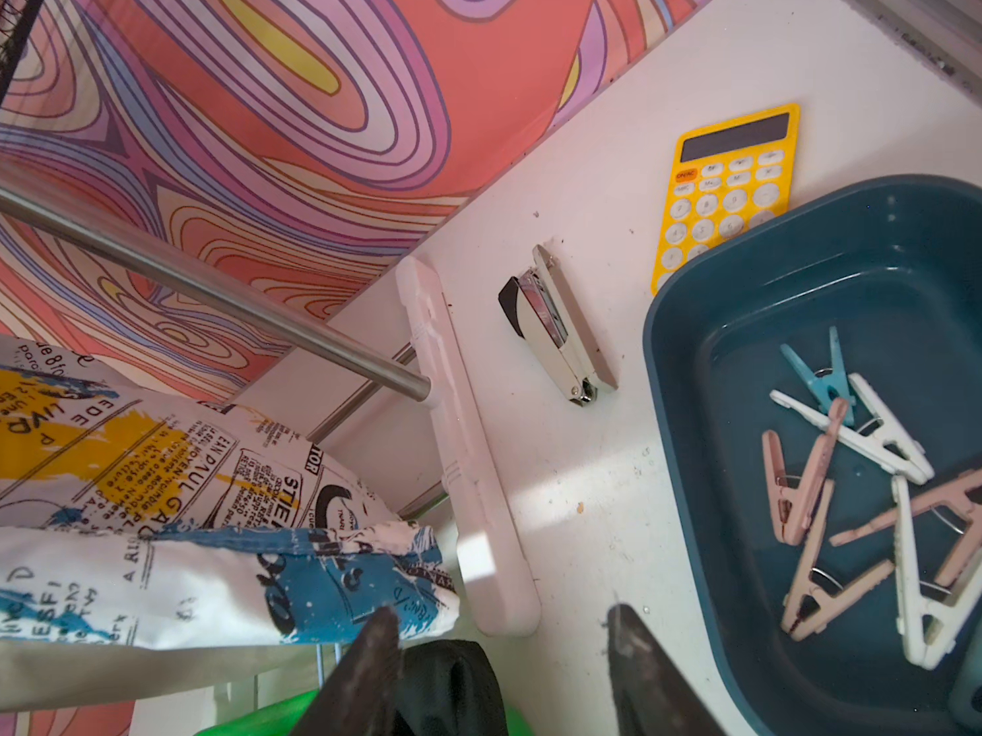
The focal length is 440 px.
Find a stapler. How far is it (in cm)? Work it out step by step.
Pixel: (544, 315)
Endpoints: (526, 342), (582, 315)
Size in the image = √((582 - 526)² + (342 - 315)²) = 62 px
Real size ≈ 5.4 cm
Depth = focal length · real size / size in the image = 440 · 5.4 / 62 = 38.3 cm
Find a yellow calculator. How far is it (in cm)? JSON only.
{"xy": [733, 158], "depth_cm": 34.0}
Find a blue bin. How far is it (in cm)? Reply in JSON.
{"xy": [909, 260], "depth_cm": 25.3}
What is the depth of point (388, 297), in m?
0.615
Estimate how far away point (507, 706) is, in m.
0.322
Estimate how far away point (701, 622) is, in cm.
26.9
